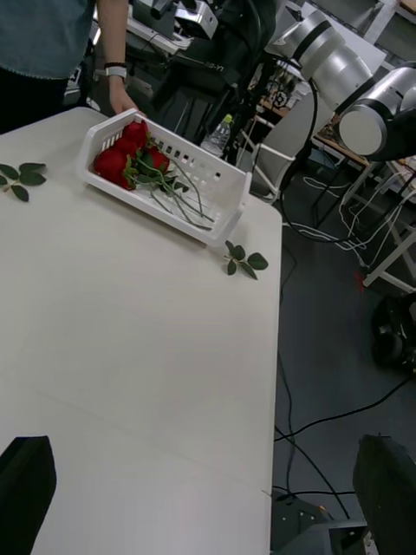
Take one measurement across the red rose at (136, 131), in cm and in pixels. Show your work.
True span ≈ 5.7 cm
Opposite edges: (129, 125), (147, 140)
Span in pixels = √((147 − 129)² + (140 − 125)²) = 23 px
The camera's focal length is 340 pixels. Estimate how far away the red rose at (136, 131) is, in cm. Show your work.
Depth = focal length × true span / span in pixels = 340 × 5.7 / 23 = 84.3 cm
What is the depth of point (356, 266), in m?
2.998
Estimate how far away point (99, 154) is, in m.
0.771
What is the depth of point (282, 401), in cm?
158.7
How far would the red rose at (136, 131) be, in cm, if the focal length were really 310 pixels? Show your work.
Depth = focal length × true span / span in pixels = 310 × 5.7 / 23 = 76.8 cm
